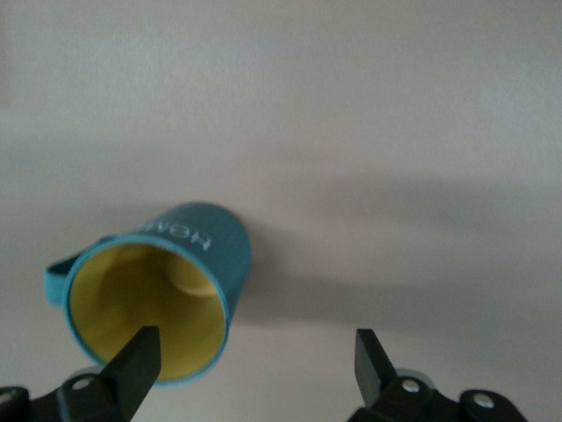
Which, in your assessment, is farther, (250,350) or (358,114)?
(250,350)

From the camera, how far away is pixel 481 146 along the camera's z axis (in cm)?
22.9

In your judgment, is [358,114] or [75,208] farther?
[75,208]

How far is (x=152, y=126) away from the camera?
0.24 meters

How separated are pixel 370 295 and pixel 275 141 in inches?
5.31

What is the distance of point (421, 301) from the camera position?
25.7cm

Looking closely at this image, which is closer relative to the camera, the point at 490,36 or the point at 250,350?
the point at 490,36

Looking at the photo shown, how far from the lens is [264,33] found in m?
0.22

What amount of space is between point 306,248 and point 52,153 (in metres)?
0.20

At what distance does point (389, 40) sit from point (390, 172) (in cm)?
8.6

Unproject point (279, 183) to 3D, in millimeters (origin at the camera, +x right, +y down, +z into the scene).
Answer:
(-3, -21, 243)

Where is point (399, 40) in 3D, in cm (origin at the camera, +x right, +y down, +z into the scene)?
(7.5, -11.0, 21.7)

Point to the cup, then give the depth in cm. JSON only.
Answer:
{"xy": [154, 289], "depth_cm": 24.4}

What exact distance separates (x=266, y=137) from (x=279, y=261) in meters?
0.09

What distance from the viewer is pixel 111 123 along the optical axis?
24.0 centimetres

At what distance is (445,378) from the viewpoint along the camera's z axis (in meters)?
0.27

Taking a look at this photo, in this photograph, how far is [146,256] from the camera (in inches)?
9.68

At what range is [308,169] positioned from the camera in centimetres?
23.9
